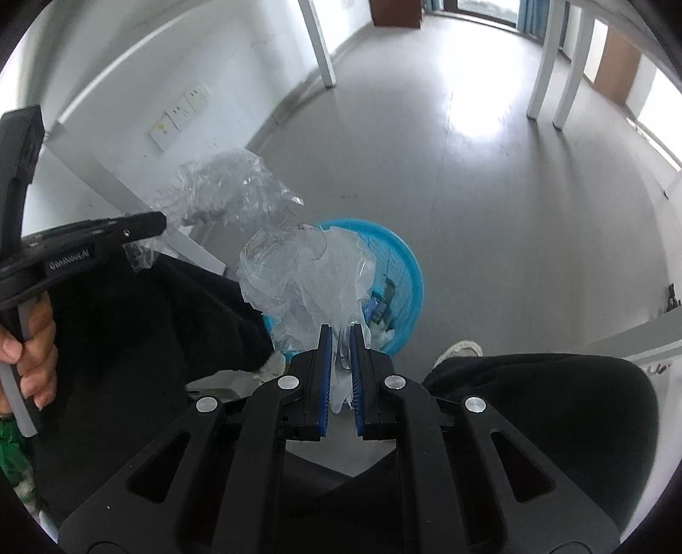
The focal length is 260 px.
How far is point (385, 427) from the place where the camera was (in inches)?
2.59

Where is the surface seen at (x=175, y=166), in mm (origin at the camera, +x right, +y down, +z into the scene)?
(-505, -323, 656)

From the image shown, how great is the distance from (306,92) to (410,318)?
4.165ft

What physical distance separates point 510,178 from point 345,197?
0.589m

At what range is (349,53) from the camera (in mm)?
1312

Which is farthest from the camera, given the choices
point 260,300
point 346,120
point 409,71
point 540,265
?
point 409,71

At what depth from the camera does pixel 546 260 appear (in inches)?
23.68

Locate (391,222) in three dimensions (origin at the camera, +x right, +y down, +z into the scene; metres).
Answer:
(0.155, -0.138, 0.744)

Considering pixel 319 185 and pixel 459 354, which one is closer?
pixel 459 354

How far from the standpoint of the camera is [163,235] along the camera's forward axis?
173mm

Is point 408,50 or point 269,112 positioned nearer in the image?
point 269,112

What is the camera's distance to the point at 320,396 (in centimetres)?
7.4

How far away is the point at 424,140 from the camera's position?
85.4cm

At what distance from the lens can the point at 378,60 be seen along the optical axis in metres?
1.202

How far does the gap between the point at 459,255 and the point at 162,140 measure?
0.917 m

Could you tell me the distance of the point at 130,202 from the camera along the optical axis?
0.415 meters

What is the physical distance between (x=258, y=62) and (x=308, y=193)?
62.8 cm
